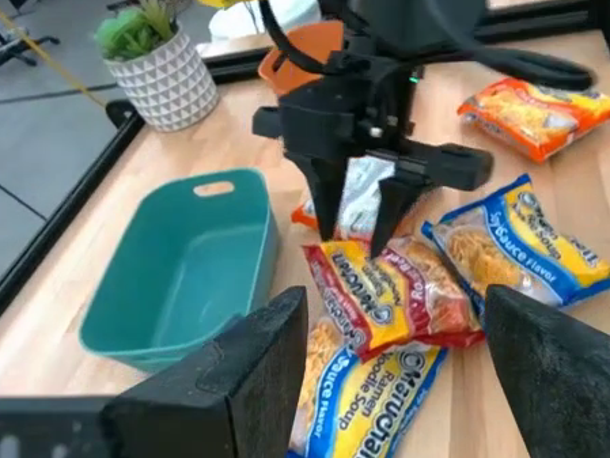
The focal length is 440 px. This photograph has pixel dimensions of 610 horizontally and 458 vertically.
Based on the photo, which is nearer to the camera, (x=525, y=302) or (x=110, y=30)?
(x=525, y=302)

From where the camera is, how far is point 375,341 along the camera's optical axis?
1.015 ft

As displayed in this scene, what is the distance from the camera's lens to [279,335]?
0.080 metres

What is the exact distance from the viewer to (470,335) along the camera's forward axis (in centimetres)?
32.6

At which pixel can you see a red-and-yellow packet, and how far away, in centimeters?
(405,287), 34.0 centimeters

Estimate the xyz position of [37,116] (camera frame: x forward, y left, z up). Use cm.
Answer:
(353.7, 198.4, 84.3)

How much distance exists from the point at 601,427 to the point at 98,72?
4169mm

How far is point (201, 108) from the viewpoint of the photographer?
2.435 feet

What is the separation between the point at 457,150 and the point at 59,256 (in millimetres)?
554

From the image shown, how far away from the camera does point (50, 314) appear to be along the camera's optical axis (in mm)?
551

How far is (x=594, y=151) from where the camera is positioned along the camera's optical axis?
43.4cm

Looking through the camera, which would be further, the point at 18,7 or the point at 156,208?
the point at 18,7

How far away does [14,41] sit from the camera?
15.279 feet

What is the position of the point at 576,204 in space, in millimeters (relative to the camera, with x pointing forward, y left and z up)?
(398, -264, 24)

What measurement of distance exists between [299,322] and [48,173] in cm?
319.2

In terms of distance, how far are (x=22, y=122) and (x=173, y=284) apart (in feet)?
12.136

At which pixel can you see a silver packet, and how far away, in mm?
[360, 197], 457 mm

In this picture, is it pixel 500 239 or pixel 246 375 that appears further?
pixel 500 239

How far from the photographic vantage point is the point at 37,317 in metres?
0.556
